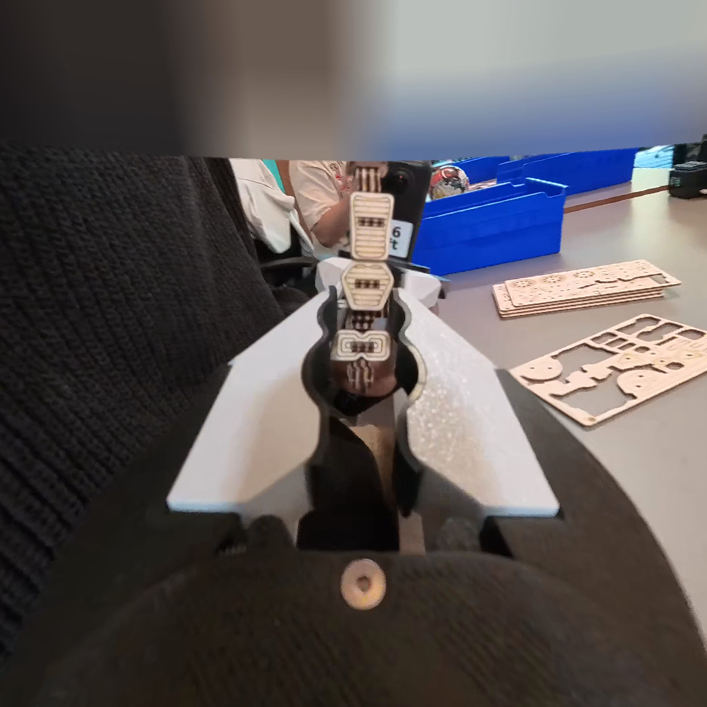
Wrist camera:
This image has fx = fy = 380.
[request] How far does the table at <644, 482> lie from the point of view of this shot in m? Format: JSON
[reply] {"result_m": 0.218}
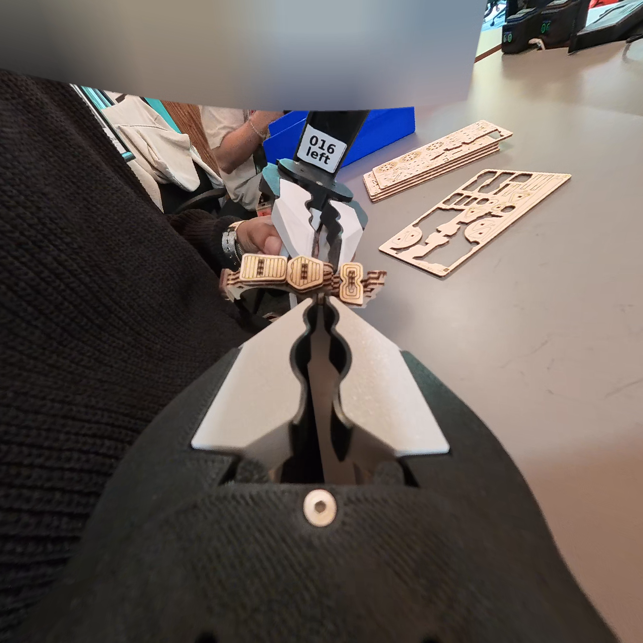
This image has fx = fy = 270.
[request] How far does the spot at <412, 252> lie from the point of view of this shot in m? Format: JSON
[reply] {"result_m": 0.275}
